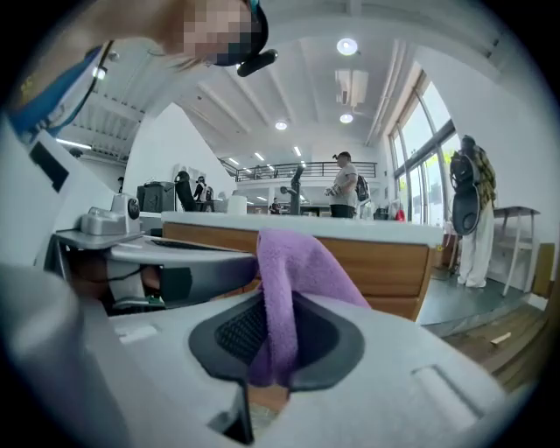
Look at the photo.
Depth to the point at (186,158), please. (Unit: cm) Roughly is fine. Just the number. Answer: 309
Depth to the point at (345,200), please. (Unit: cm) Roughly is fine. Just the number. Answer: 180
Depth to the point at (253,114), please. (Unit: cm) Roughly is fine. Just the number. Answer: 582
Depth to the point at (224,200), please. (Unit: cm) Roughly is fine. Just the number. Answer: 126
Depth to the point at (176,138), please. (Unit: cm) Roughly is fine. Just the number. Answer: 261
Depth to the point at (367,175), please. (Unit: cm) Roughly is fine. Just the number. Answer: 542
